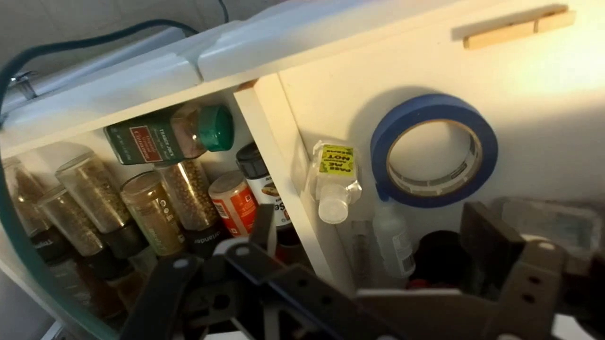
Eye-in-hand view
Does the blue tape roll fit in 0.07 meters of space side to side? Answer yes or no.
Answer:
No
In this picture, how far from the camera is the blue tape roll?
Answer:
0.282 meters
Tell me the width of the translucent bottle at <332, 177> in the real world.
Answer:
0.046 meters
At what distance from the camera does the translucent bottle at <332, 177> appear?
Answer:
0.280 meters
